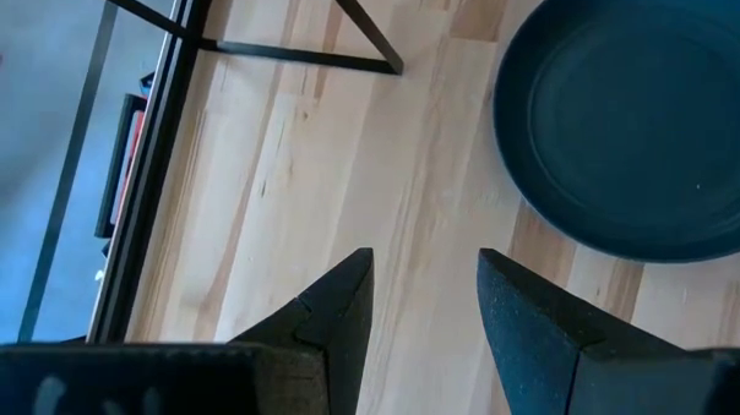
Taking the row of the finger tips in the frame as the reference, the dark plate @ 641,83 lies above it.
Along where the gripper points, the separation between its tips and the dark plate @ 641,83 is 184mm.
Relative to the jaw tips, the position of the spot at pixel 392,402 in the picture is lower.
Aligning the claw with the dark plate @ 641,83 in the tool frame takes 158mm to the right and 37mm up.
